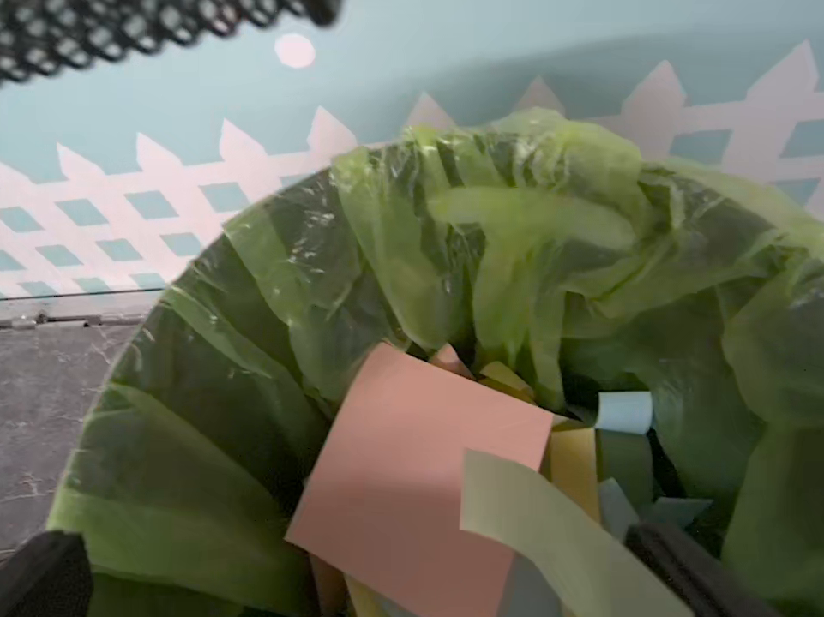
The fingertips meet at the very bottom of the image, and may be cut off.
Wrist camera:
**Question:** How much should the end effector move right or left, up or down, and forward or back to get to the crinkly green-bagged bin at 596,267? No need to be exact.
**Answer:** 3 in right, then 0 in up, then 4 in forward

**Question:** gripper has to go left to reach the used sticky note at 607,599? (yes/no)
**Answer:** No

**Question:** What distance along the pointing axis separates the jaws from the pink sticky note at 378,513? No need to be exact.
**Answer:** ~3 in

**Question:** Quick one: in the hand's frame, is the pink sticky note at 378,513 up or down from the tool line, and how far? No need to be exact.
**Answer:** 3 in down

